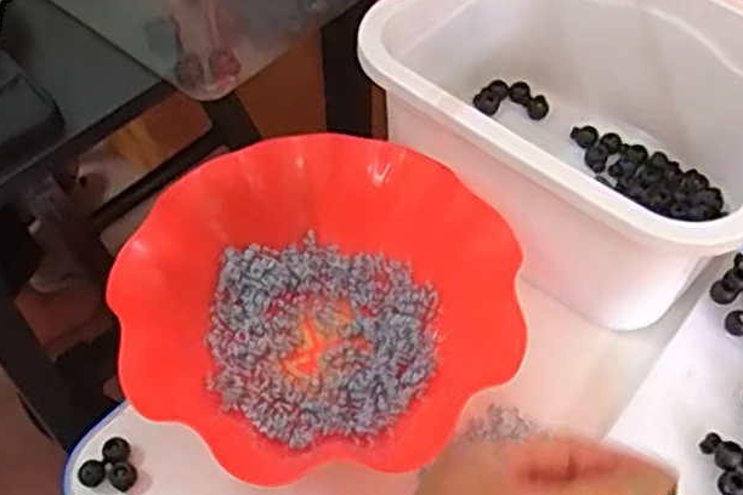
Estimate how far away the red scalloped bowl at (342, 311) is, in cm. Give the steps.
Opposite edges: (109, 308), (521, 308)
Actual size ≈ 24.5 cm
Apparent size = 521 - 109 = 412 px
Focal length ≈ 810 px
Distance from the camera = focal length · actual size / apparent size = 810 · 24.5 / 412 = 48.2 cm
